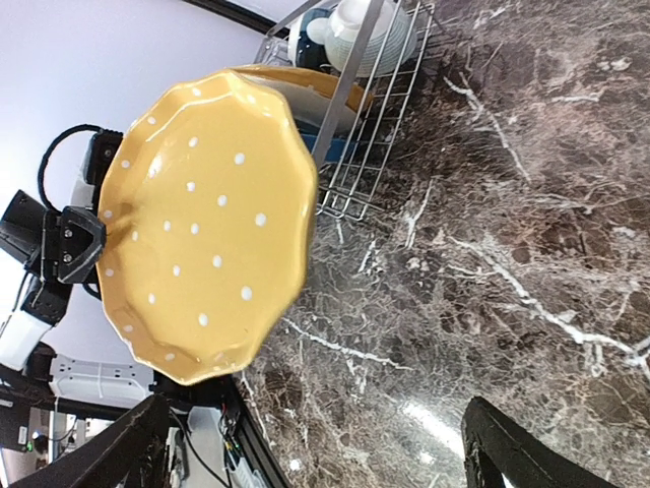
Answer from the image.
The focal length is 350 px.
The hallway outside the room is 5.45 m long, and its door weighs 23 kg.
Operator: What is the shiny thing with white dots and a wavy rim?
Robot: It is a yellow plate with a scalloped edge.
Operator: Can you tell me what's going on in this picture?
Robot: A robot arm is holding up a yellow dotted dish beside a wire rack of dishes on a brown marbled surface with white veins.
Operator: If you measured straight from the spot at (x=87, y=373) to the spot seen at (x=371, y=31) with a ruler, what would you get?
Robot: About 64 centimeters
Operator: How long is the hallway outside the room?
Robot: The hallway is 5.45 m long.
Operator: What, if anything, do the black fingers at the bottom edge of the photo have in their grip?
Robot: Nothing, they look empty.
